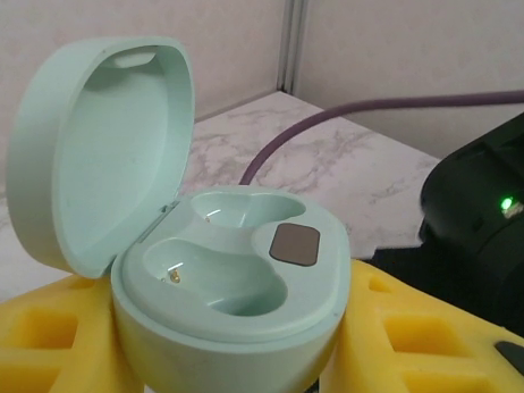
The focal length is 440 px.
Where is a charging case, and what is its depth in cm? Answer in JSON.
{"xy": [230, 276], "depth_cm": 7.7}
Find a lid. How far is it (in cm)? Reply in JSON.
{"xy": [101, 136], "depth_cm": 8.5}
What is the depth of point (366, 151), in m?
0.759
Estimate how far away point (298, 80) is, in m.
1.002
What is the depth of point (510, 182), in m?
0.185
